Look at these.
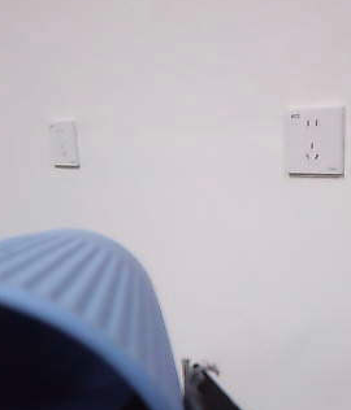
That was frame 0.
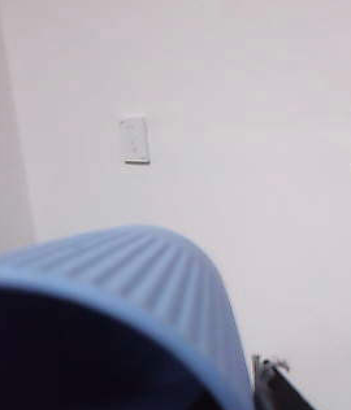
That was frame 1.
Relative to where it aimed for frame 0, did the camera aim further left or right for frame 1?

left

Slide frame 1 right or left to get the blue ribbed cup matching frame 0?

left

